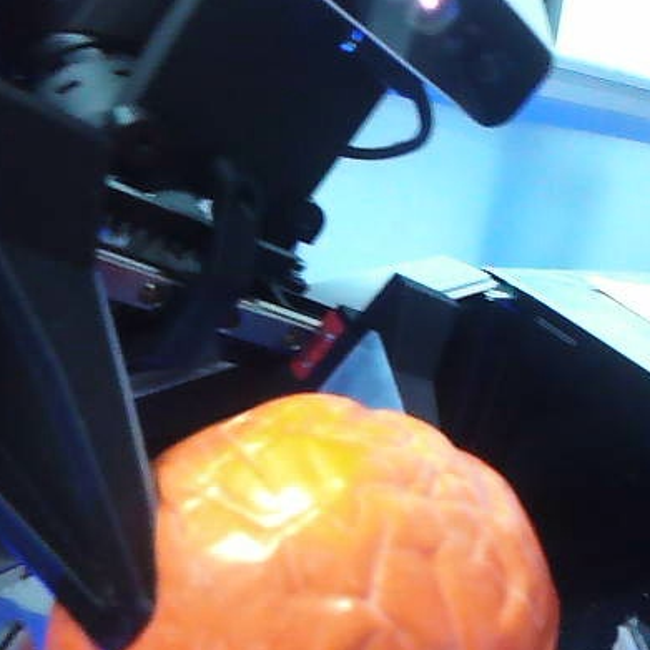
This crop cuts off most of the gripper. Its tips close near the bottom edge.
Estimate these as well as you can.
- the orange near x=305, y=574 left/right from fingers: Left by 2 millimetres.
- wrist cam up-down from the gripper axis to the orange near x=305, y=574: Up by 11 millimetres.
- the orange near x=305, y=574 depth estimate: 90 millimetres.
